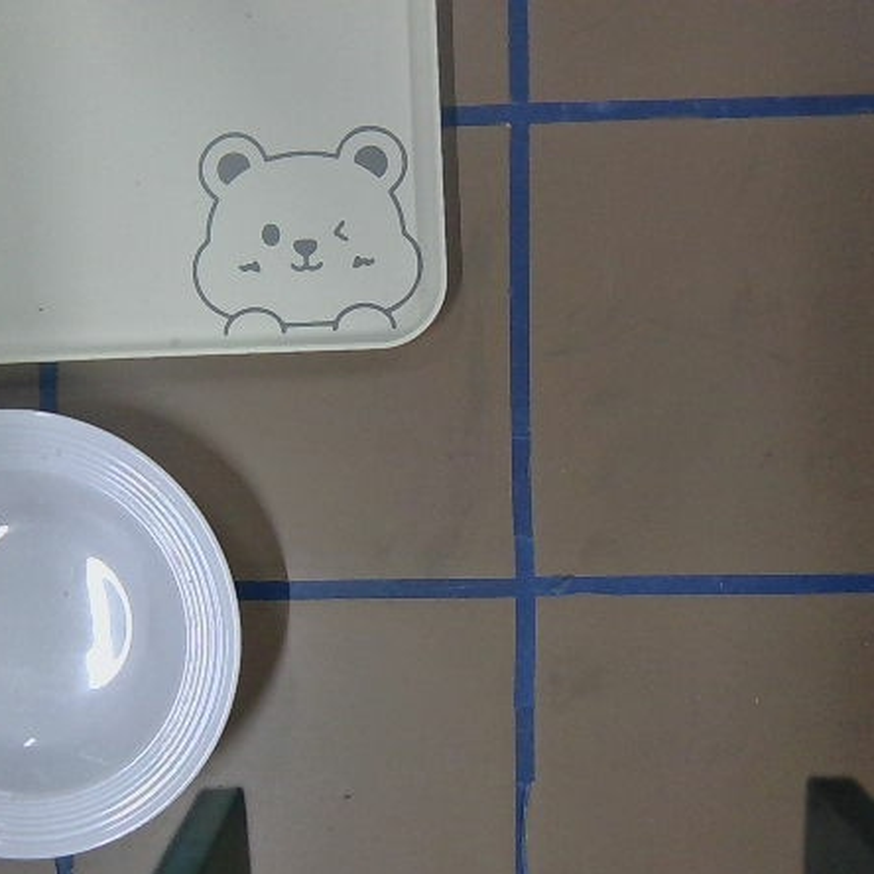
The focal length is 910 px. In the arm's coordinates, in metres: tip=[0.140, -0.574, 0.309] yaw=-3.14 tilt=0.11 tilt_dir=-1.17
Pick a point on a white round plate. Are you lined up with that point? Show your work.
White round plate: pixel (30, 609)
Spot straight below the gripper: (505, 591)
Offset right in the picture: about -0.246 m
Offset up in the picture: about -0.007 m
Picture right, in the arm's axes = (cos(yaw), sin(yaw)) = (cos(-3.14), sin(-3.14)) = (-1.000, -0.002)
Picture up, in the arm's axes = (-sin(yaw), cos(yaw)) = (0.002, -1.000)
Move = offset right * picture right + offset up * picture up = -0.246 * (-1.000, -0.002) + (-0.007) * (0.002, -1.000) = (0.246, 0.007) m
Target = tip + move = (0.140, -0.574) + (0.246, 0.007) = (0.386, -0.567) m
Length of the move = sqrt(0.246^2 + 0.007^2) = 0.246 m
Lined up (within 0.02 m)? 0.246 >= 0.02, so no
